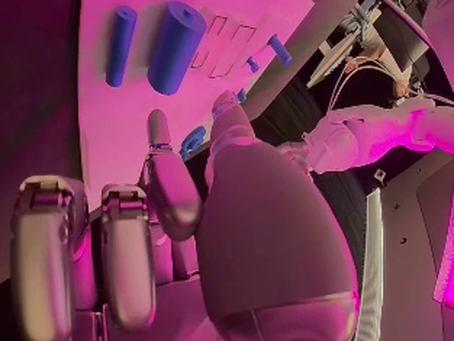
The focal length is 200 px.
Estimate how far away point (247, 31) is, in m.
0.193
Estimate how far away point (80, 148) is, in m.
0.186
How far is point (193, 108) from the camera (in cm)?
31.4
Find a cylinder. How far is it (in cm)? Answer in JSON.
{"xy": [182, 31], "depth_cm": 12.2}
